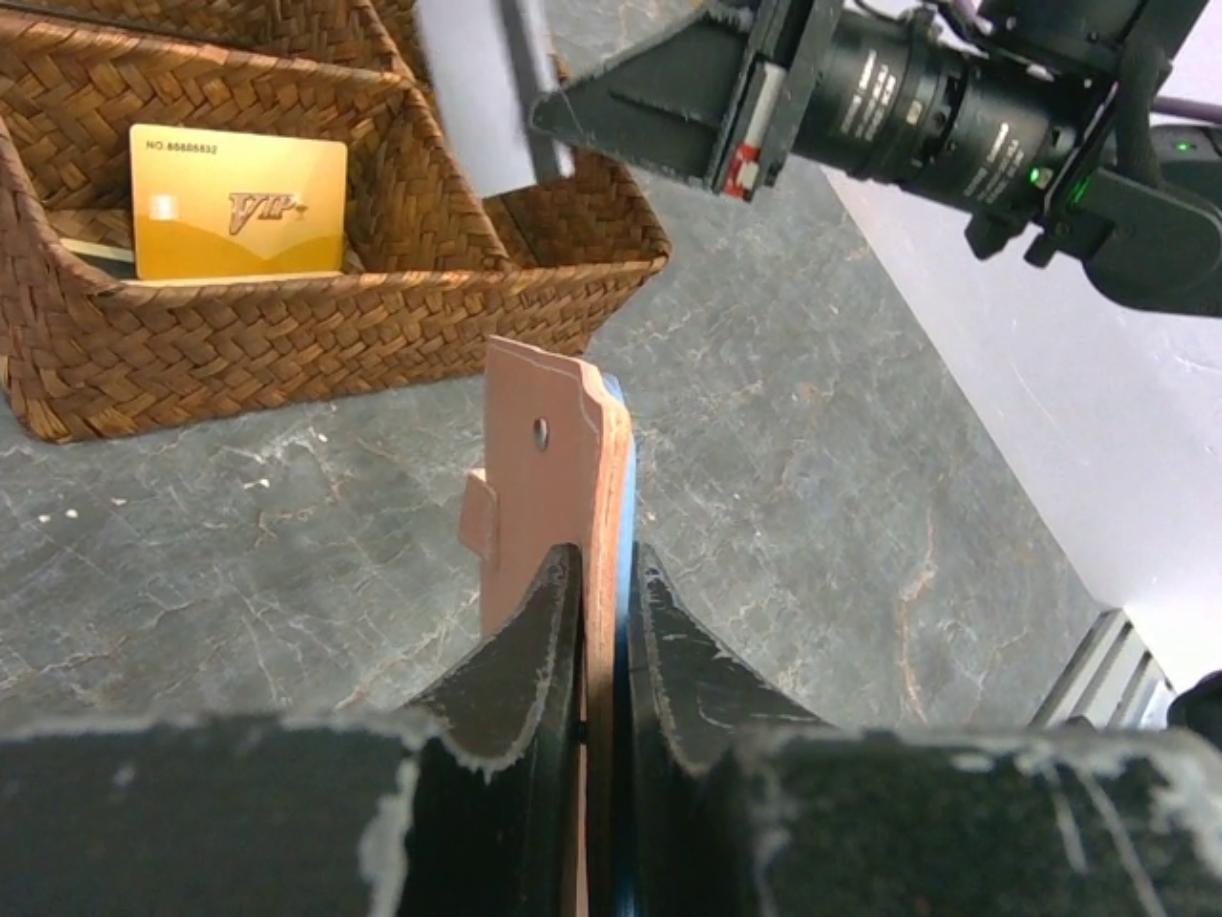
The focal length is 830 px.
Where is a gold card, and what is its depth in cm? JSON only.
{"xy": [235, 191], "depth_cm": 31.0}
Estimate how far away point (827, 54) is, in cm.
30.0
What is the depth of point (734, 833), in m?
0.033
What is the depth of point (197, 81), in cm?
27.5
